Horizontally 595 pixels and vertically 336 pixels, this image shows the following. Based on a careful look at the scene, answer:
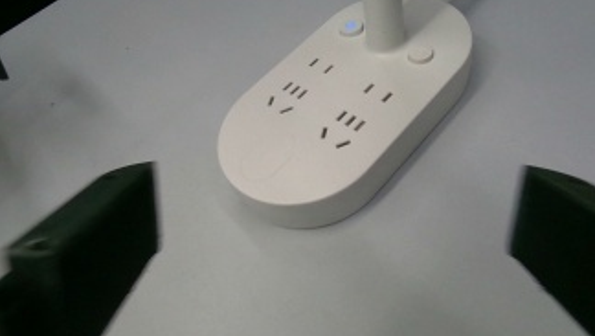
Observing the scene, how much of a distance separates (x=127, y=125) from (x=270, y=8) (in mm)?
158

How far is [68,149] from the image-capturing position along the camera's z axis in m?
0.311

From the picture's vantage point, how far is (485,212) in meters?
0.204

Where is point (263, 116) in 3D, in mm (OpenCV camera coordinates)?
(-20, -31, 235)

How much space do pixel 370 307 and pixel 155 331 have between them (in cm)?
11.4

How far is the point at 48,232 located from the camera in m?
0.063

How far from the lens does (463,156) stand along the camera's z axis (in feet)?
0.731

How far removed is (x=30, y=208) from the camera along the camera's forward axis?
28.6cm

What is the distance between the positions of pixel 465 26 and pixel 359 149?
0.348 ft

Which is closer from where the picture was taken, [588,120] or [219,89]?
[588,120]

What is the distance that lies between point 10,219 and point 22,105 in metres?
0.127

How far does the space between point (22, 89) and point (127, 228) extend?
385 millimetres

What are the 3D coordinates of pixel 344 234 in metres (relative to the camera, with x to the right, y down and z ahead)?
(0.025, 0.035, 0.217)

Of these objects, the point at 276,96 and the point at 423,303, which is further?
the point at 276,96

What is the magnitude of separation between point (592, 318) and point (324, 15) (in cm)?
29.2

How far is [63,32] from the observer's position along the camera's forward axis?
0.413 meters

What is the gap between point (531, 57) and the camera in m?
0.248

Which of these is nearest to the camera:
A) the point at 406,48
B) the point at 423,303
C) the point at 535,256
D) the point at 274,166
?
the point at 535,256

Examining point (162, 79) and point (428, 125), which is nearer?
point (428, 125)

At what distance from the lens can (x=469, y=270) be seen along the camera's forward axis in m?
0.190

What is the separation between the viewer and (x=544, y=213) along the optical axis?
0.267 ft

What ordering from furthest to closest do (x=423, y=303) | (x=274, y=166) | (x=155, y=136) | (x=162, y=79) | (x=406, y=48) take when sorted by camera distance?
1. (x=162, y=79)
2. (x=155, y=136)
3. (x=406, y=48)
4. (x=274, y=166)
5. (x=423, y=303)

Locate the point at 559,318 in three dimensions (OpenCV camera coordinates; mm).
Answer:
(110, 63, 172)
